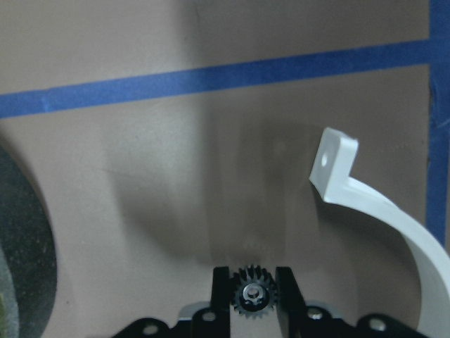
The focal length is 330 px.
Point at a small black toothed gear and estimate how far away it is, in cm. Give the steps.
Position in the image: (255, 296)
Opposite edges: (254, 266), (254, 317)
Apparent size = 317 − 266 = 51 px
Physical size ≈ 2.1 cm
Depth = focal length × physical size ÷ apparent size = 330 × 2.1 ÷ 51 = 13.6 cm
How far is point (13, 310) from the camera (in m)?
0.127
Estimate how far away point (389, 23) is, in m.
0.135
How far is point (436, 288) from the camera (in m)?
0.144
